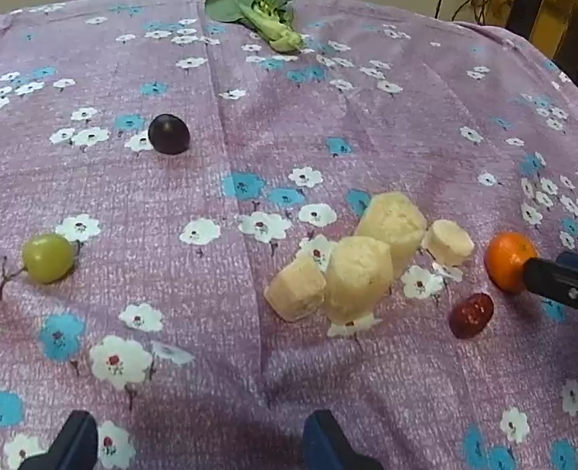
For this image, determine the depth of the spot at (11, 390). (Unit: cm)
about 13.8 cm

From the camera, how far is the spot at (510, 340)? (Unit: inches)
about 8.1 in

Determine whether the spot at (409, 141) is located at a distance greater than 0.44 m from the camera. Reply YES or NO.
NO

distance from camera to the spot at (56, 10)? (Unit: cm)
about 44.0 cm

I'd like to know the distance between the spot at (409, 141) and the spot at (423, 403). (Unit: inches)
about 8.2 in

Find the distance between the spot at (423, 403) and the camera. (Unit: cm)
about 16.8 cm

